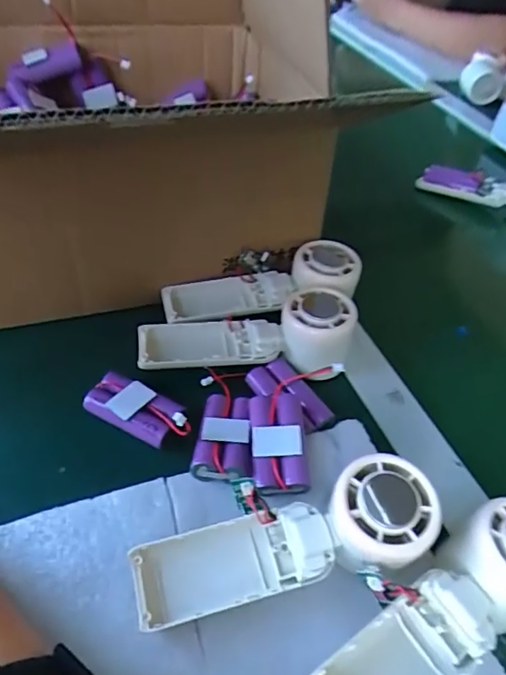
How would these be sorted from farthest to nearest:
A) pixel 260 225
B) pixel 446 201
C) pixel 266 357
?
pixel 446 201 → pixel 260 225 → pixel 266 357

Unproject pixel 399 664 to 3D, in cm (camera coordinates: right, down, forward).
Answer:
(6.8, 15.3, 24.4)

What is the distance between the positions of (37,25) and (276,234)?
11.59 inches

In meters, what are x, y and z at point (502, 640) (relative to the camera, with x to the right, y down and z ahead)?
(0.141, 0.171, 0.294)

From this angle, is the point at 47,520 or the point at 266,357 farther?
the point at 266,357

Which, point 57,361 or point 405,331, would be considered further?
point 405,331

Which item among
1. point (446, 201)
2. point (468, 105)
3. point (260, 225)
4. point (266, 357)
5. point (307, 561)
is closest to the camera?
point (307, 561)

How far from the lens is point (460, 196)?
0.647 metres

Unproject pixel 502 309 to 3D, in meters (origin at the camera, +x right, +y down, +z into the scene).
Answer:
(0.400, -0.045, 0.836)

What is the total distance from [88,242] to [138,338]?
0.778 feet

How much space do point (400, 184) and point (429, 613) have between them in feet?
3.441

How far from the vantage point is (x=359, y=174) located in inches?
44.08

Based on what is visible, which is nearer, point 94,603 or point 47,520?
point 94,603

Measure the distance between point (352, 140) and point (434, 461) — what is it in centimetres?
73.8

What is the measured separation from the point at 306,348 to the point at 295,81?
27.3 centimetres

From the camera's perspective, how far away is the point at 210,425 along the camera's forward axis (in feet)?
1.153

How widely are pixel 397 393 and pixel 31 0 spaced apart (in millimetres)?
469

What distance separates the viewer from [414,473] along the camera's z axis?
289mm

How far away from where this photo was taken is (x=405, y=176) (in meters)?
1.125

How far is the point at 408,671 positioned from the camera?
24.4 centimetres

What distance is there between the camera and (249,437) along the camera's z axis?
34.5cm

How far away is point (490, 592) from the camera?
27.0 centimetres

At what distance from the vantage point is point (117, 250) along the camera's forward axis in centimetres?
60.2
